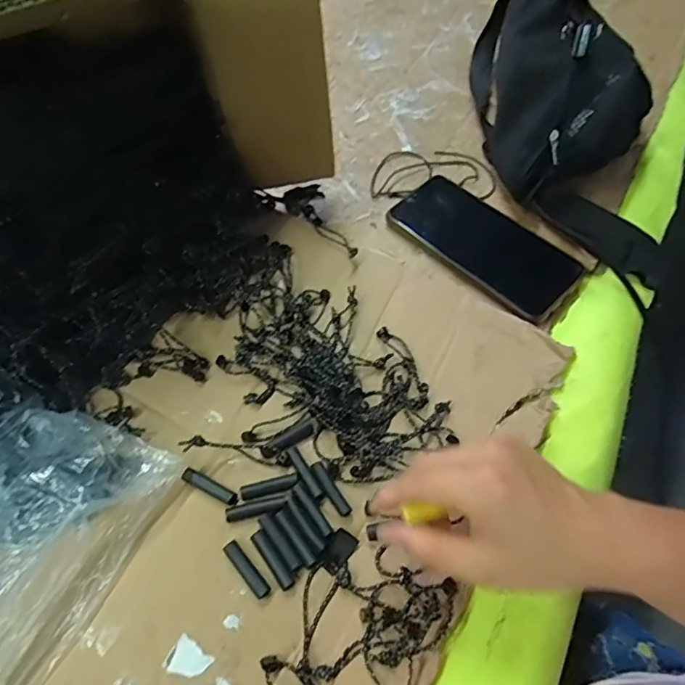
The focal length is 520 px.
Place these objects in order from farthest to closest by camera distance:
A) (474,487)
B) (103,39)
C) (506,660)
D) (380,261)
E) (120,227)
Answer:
(380,261), (120,227), (103,39), (506,660), (474,487)

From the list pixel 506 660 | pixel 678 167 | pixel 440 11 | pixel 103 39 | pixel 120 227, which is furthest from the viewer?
pixel 440 11

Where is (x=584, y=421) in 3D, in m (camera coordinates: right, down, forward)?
(0.173, 0.056, 0.375)

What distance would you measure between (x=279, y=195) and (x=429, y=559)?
0.34m

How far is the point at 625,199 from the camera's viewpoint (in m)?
0.49

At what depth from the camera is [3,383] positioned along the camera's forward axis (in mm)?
344

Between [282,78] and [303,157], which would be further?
[303,157]

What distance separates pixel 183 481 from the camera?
0.34m

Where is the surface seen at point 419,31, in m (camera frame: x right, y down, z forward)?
(0.093, -0.379, 0.637)

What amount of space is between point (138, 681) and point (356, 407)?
0.20 meters

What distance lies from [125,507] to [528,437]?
0.26 meters

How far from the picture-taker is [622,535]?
10.08 inches

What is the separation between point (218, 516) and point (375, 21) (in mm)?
600

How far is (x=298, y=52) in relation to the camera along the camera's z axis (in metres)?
0.38

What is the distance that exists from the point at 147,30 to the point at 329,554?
0.36m

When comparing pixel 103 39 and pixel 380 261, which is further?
pixel 380 261

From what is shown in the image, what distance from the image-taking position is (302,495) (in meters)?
0.33

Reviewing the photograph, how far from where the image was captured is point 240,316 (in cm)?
40.6

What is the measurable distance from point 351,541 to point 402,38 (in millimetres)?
576

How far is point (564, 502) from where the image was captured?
253 millimetres

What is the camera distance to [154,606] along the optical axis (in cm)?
30.5

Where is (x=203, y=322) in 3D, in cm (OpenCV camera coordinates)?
(-10.8, -1.5, 40.5)

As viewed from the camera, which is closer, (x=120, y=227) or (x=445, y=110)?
(x=120, y=227)
